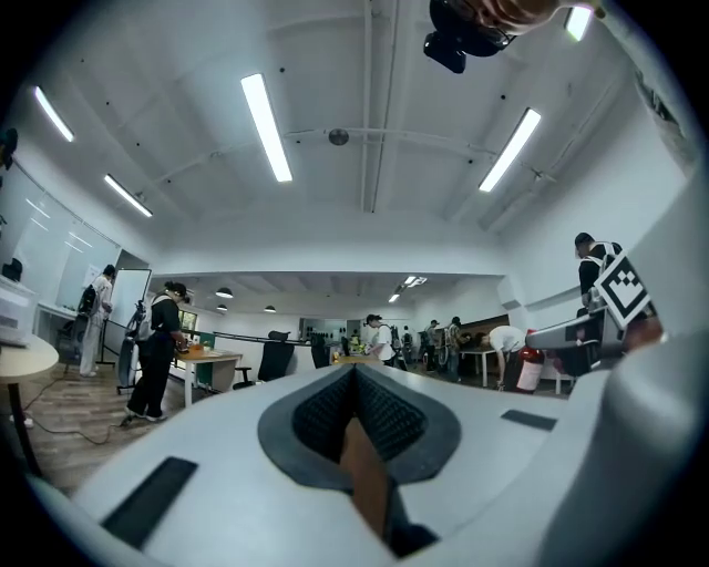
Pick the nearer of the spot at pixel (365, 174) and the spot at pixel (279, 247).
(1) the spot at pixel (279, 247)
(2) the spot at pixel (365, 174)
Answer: 2
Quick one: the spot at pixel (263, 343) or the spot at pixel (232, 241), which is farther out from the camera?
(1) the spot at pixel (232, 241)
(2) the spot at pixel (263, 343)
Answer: 1
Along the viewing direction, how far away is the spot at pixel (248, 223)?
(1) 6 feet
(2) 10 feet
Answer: 2
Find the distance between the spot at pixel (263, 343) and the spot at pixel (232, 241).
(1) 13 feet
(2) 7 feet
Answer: 2
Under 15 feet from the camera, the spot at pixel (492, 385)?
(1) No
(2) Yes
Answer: 2
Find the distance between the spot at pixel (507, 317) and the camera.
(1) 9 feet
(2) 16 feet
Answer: 1
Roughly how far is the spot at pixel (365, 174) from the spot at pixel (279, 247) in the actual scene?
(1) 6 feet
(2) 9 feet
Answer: 1
